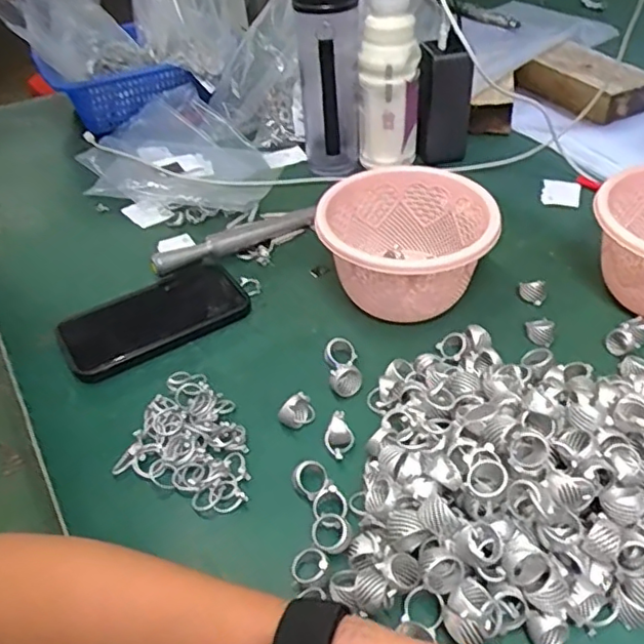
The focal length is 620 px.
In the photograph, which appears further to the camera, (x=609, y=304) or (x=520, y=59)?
(x=520, y=59)

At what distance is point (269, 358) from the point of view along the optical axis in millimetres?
519

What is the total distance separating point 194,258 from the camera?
0.605 meters

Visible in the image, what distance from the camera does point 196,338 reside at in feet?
1.768

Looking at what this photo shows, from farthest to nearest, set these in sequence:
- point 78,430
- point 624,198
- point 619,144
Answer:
point 619,144, point 624,198, point 78,430

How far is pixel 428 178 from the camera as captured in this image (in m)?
0.580

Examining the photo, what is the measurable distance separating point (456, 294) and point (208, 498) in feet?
0.880

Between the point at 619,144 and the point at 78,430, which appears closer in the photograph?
the point at 78,430

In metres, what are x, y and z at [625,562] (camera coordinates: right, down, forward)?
(0.177, 0.140, 0.364)

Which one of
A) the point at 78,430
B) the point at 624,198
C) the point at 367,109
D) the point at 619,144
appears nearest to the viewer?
the point at 78,430

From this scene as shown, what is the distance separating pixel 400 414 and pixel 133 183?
45.9 centimetres

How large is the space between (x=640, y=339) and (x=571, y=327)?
5.7 cm

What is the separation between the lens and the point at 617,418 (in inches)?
16.13

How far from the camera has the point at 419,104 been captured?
710mm

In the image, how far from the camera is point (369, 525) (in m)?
0.390

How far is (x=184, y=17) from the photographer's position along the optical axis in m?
0.815

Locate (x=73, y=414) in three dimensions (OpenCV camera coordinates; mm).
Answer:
(-192, 72, 482)

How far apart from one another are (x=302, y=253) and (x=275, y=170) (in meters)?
0.182

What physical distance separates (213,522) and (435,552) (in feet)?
0.495

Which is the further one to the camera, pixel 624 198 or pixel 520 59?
pixel 520 59

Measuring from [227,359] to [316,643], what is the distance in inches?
12.05

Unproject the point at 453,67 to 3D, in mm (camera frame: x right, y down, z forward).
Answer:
(145, -280, 685)

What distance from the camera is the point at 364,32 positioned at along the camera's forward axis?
66.0cm
